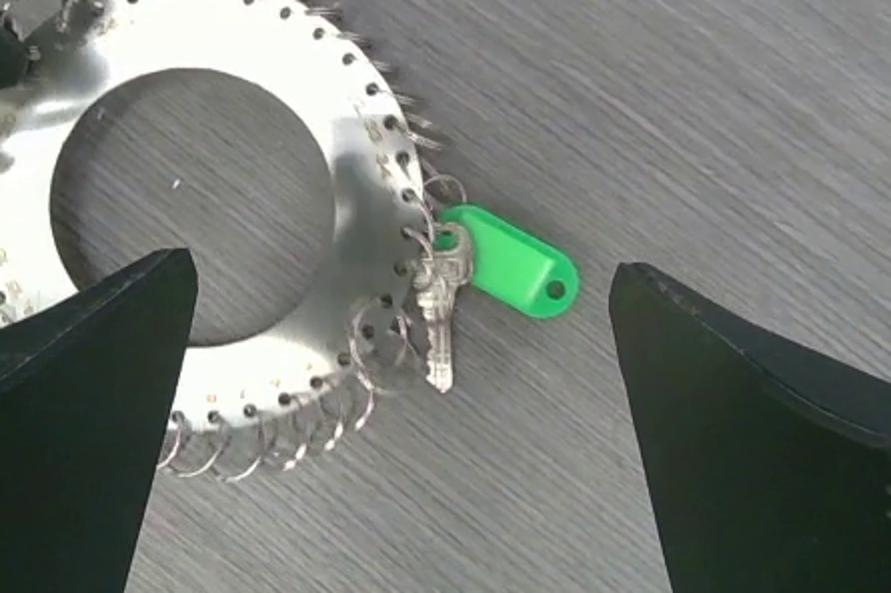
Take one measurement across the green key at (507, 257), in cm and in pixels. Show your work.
True size ≈ 2.2 cm
Opposite edges: (488, 294), (522, 230)
Size in the image = √((522 − 488)² + (294 − 230)²) = 72 px
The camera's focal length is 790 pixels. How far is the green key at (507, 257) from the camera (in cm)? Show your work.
Depth = focal length × true size / size in the image = 790 × 2.2 / 72 = 24.1 cm
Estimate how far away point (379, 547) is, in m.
0.244
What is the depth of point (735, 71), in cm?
25.2
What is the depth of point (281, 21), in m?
0.239
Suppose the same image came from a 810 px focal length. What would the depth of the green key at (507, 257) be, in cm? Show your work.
Depth = focal length × true size / size in the image = 810 × 2.2 / 72 = 24.8 cm
